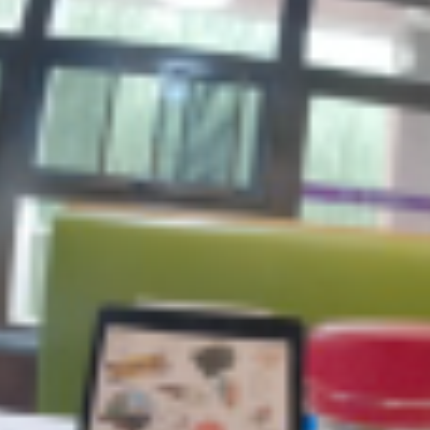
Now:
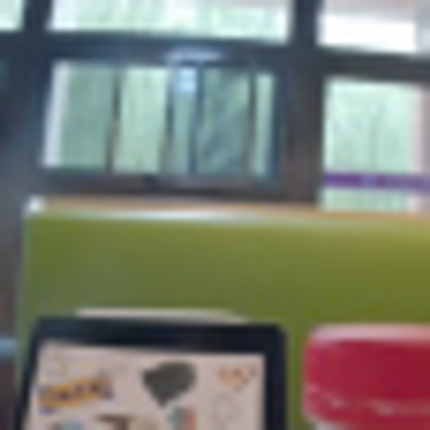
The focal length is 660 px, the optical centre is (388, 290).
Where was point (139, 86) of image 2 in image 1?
[131, 93]
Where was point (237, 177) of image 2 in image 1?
[222, 186]
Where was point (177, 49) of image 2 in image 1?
[169, 59]
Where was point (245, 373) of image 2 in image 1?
[274, 355]
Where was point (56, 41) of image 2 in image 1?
[54, 45]
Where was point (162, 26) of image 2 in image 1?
[153, 35]
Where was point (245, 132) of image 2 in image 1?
[230, 142]
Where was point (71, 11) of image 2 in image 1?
[67, 15]
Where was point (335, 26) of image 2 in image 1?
[320, 43]
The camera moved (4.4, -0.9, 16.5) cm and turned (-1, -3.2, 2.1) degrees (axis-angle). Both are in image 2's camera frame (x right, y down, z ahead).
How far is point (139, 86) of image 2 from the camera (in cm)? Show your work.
In image 1: (131, 93)
Lens distortion: too large to triangulate
Estimated depth ≈ 280.8 cm
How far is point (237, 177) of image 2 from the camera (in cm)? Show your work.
In image 1: (222, 186)
Lens distortion: too large to triangulate
Estimated depth ≈ 295.6 cm
